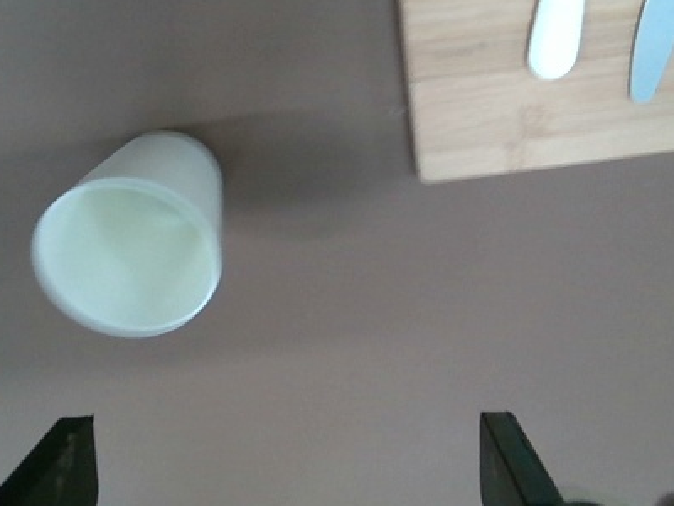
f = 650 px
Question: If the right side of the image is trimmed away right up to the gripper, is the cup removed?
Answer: no

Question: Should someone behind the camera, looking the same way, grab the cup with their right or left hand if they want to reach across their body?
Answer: right

